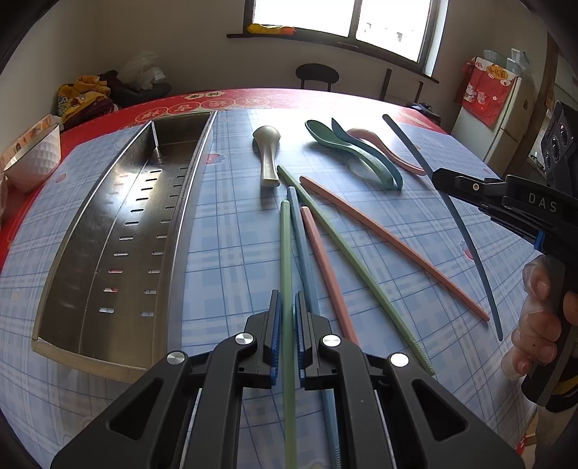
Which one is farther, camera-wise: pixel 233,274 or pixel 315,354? Pixel 233,274, I'd say.
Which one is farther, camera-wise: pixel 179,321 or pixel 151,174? Pixel 151,174, I'd say.
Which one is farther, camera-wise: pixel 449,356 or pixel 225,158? Pixel 225,158, I'd say.
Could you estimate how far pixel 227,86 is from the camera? 979 millimetres or so.
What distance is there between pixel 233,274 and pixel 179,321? It comes to 48 millimetres.
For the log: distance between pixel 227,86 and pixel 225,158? Approximately 1098 millimetres.
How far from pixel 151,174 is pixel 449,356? ~317 millimetres
